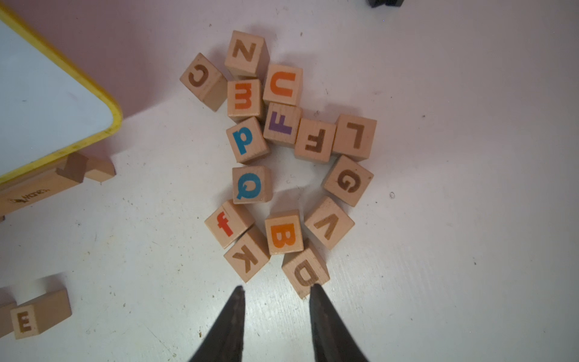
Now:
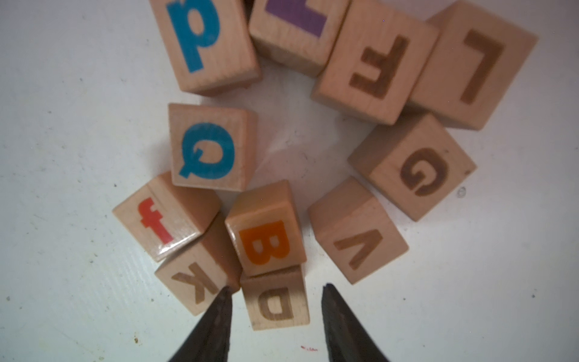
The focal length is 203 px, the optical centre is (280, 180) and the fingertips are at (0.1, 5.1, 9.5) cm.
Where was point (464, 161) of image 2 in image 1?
[366, 173]
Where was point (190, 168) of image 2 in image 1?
[241, 194]
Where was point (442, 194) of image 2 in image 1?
[361, 190]
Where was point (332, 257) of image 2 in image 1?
[315, 233]
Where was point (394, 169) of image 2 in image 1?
[334, 181]
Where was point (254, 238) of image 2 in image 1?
[277, 231]
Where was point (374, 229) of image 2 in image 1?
[333, 213]
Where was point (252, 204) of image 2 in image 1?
[272, 212]
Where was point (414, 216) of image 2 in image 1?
[351, 204]
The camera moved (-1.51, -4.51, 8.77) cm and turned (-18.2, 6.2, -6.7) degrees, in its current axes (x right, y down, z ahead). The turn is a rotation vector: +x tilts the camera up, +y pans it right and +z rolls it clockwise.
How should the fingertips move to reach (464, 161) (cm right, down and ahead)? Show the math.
In image 1: (366, 173)
Lens distortion: small
With the camera's turn undone = (366, 173) rotated by (18.2, -6.2, 6.7) degrees = (349, 117)
Parallax in x = 349 − 464 = -115 px
Pixels from centre = 349 − 280 = 69 px
Depth = (focal length × move right − pixels from centre × move ahead) ÷ parallax = (203 × (-1.51) − 69 × 8.77) ÷ (-115) = (-306.53 − 605.13) ÷ (-115) = -911.66 ÷ (-115) = 7.9 cm
Right of the camera = (x − centre x) × depth ÷ focal length = (464 − 280) × 7.9 ÷ 203 = 7.2 cm
Down from the camera = (y − centre y) × depth ÷ focal length = (161 − 180) × 7.9 ÷ 203 = -0.7 cm
From the fingertips = (right, down, depth) − fingertips = (7.2, -0.7, 7.9) − (0.1, 5.1, 9.5) = (7.1, -5.8, -1.6) cm
Between the fingers? no
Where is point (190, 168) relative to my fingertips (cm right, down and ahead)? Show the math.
In image 1: (241, 194)
Lens distortion: small
With the camera's turn undone = (241, 194) rotated by (18.2, -6.2, 6.7) degrees = (218, 122)
Parallax in y = 122 − 168 = -46 px
Pixels from centre = 122 − 180 = -58 px
Depth = (focal length × move down − pixels from centre × move ahead) ÷ parallax = (203 × (-4.51) − (-58) × 8.77) ÷ (-46) = (-915.53 − (-508.66)) ÷ (-46) = -406.87 ÷ (-46) = 8.8 cm
Right of the camera = (x − centre x) × depth ÷ focal length = (190 − 280) × 8.8 ÷ 203 = -3.9 cm
Down from the camera = (y − centre y) × depth ÷ focal length = (168 − 180) × 8.8 ÷ 203 = -0.5 cm
From the fingertips = (right, down, depth) − fingertips = (-3.9, -0.5, 8.8) − (0.1, 5.1, 9.5) = (-4.0, -5.6, -0.7) cm
Between the fingers? no
